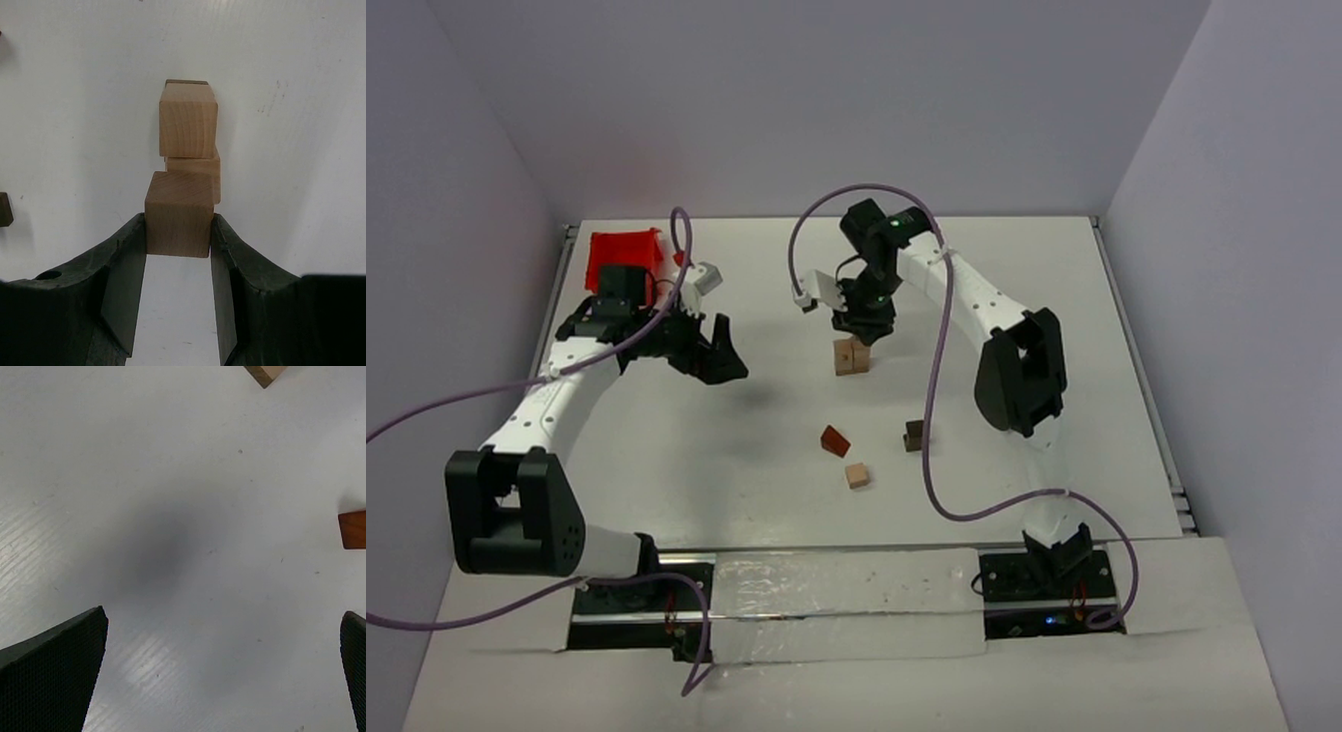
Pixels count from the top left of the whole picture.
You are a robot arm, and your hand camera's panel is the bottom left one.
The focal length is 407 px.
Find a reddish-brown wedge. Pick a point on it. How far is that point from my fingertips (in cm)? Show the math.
Where the fingertips would meet: pixel (220, 618), depth ≈ 14.9 cm
Reddish-brown wedge: pixel (360, 529), depth ≈ 31.3 cm
Ahead = object depth − fingertip depth = 31.3 − 14.9 = 16.4 cm
Right of the fingertips ≈ 10.1 cm
Down from the fingertips ≈ -4.9 cm
Straight-line distance = √(ahead² + right² + down²) = √(16.4² + 10.1² + (-4.9)²) = 19.9 cm
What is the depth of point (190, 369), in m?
0.284
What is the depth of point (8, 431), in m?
0.244
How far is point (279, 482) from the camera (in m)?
0.312
